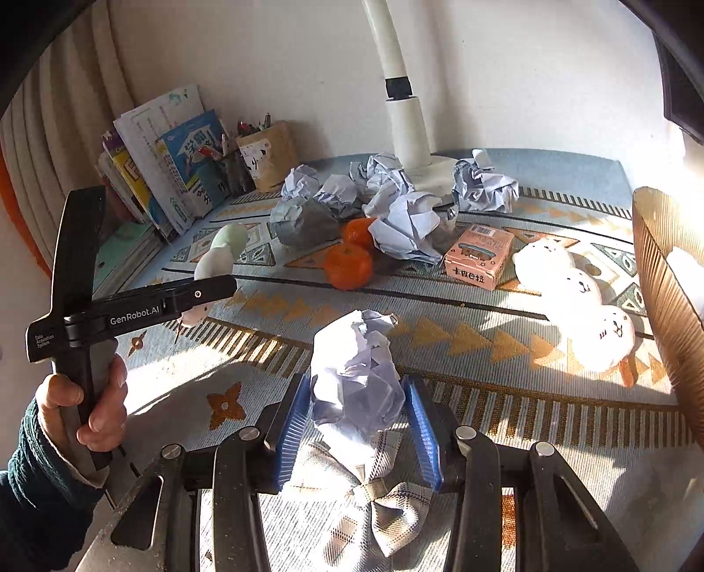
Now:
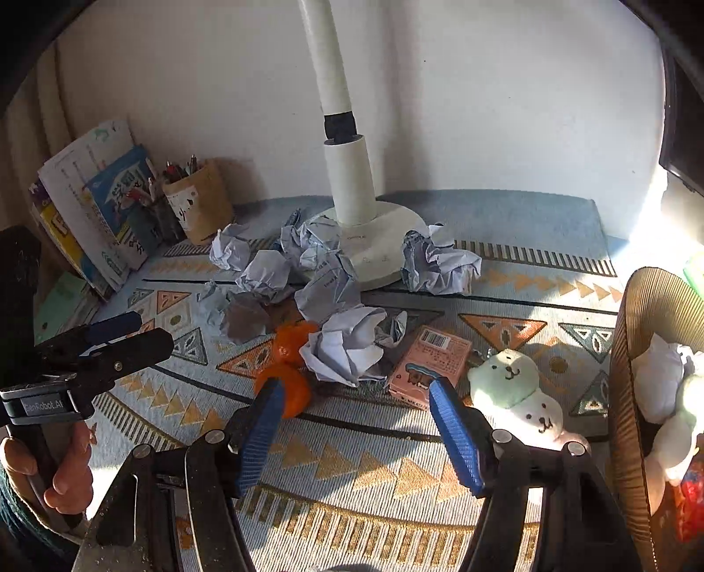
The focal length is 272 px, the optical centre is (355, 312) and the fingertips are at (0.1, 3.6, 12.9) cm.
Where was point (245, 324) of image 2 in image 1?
[317, 222]
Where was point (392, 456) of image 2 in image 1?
[447, 320]
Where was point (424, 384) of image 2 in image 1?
[475, 256]
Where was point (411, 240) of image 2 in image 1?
[459, 167]
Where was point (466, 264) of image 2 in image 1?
[505, 185]
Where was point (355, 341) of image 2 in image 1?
[417, 210]
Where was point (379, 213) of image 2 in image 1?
[433, 161]
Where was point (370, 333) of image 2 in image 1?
[429, 208]
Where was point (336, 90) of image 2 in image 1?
[394, 60]
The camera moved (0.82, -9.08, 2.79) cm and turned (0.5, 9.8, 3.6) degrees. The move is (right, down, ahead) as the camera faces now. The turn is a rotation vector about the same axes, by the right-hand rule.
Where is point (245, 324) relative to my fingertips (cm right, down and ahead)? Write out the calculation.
Match in image 1: (317, 222)
Lens distortion: small
With the camera's turn undone = (317, 222) rotated by (-0.5, -9.8, -3.6) degrees = (262, 225)
Shift in y = 225 - 324 = -99 px
Pixels from centre = 225 - 312 = -87 px
Depth = (focal length × move down - pixels from centre × move ahead) / shift = (272 × (-9.08) - (-87) × 2.79) / (-99) = (-2469.76 - (-242.73)) / (-99) = -2227.03 / (-99) = 22.5 cm
Right of the camera ≈ -9.7 cm
Down from the camera ≈ 1.1 cm
Offset = (right, down, depth) - fingertips = (-9.7, 1.1, 22.5) - (0.1, 3.6, 12.9) = (-9.8, -2.5, 9.6) cm
Would closing now pinch that exact spot? no
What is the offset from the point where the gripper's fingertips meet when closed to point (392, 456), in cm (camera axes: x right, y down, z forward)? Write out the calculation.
Match in image 1: (447, 320)
Lens distortion: too large to triangulate
Estimated depth ≈ 15.9 cm
Right of the camera ≈ 2.4 cm
Down from the camera ≈ 9.4 cm
Offset = (right, down, depth) - fingertips = (2.4, 9.4, 15.9) - (0.1, 3.6, 12.9) = (2.3, 5.8, 3.0) cm
Would closing now pinch that exact spot? no
